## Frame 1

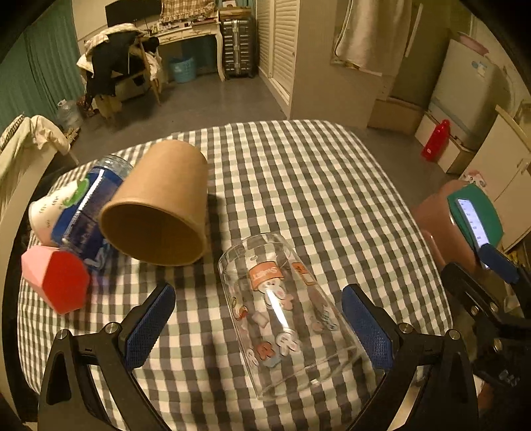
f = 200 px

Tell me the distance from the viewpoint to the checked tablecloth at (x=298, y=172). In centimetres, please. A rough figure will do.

24 centimeters

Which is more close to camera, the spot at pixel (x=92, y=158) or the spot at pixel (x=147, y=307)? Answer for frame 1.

The spot at pixel (x=147, y=307)

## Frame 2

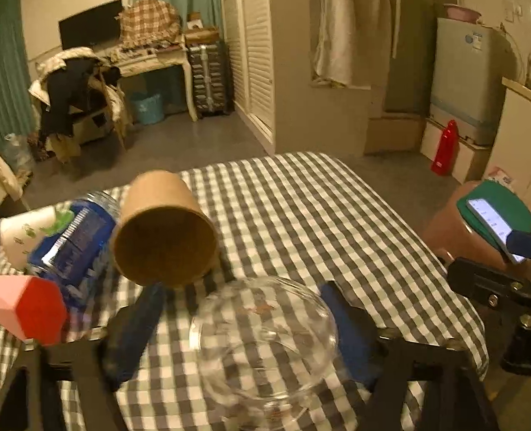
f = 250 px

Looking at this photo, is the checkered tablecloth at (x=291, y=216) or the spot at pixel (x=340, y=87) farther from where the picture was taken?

The spot at pixel (x=340, y=87)

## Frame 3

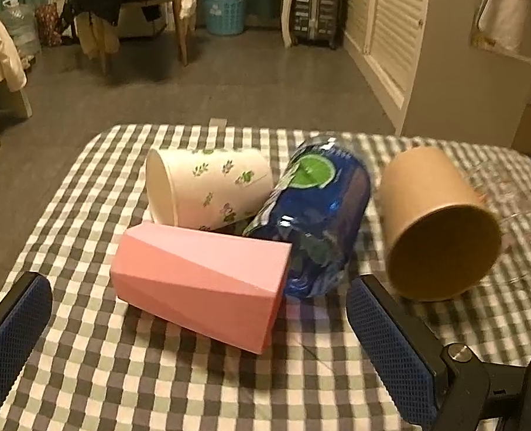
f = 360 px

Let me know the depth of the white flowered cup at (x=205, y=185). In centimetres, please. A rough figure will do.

23 centimeters

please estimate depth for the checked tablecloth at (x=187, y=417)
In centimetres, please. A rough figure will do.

17 centimeters

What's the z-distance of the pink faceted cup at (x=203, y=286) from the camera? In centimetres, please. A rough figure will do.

18 centimeters

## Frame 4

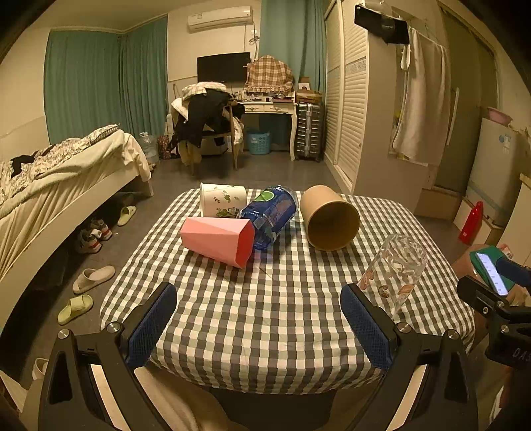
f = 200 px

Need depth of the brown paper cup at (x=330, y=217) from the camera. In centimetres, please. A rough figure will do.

33 centimeters

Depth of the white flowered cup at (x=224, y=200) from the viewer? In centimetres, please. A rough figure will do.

35 centimeters

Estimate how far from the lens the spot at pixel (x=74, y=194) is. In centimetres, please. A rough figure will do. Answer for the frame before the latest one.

29 centimeters

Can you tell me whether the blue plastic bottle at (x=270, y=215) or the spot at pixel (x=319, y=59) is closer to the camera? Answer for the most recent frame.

The blue plastic bottle at (x=270, y=215)

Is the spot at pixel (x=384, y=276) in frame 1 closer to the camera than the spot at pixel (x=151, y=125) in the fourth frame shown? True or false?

True

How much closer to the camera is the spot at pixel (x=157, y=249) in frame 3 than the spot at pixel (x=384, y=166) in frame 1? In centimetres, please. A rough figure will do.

83 centimeters

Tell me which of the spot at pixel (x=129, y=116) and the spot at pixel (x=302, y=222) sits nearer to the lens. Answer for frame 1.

The spot at pixel (x=302, y=222)

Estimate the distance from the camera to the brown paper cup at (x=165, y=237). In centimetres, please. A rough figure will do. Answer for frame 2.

23 centimeters

